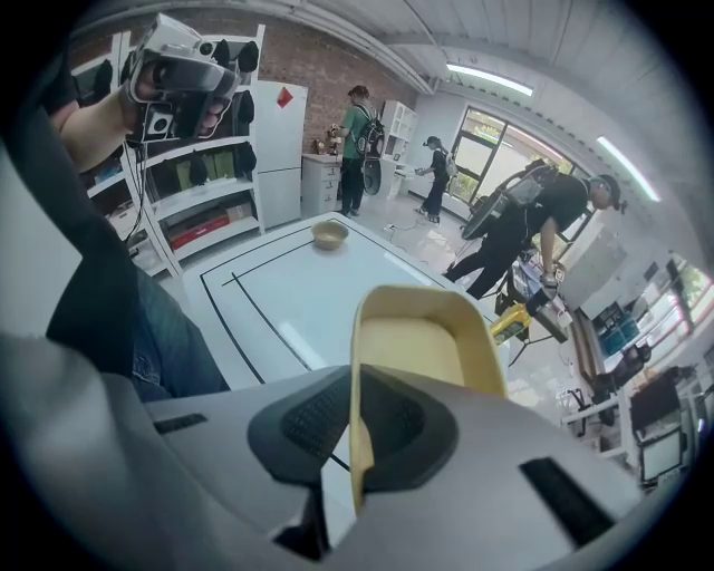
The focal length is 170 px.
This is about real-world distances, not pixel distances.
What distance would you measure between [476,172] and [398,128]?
6.512ft

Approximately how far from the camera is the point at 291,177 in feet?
5.268

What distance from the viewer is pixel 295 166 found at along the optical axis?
1.538m

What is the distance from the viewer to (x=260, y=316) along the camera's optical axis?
1.050 feet

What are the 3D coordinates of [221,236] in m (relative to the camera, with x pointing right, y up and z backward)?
(-1.338, 0.451, -1.383)

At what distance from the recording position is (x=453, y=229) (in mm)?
2957

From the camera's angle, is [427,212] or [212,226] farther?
[427,212]

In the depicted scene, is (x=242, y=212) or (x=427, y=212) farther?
(x=427, y=212)

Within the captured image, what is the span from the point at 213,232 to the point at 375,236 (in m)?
1.741

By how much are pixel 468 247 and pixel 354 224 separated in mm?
2714

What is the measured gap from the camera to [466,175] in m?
3.055

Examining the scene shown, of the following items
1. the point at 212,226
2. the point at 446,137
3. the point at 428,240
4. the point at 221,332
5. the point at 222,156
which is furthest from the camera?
the point at 446,137

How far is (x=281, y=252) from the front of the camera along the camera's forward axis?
1.510 feet

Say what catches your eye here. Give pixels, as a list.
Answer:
- container (430, 341)

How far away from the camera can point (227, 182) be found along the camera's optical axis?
3.882ft

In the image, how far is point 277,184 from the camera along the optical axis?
1531 mm

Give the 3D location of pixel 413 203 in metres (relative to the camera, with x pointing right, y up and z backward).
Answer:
(1.303, 1.787, -3.501)

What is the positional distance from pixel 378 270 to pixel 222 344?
422 mm
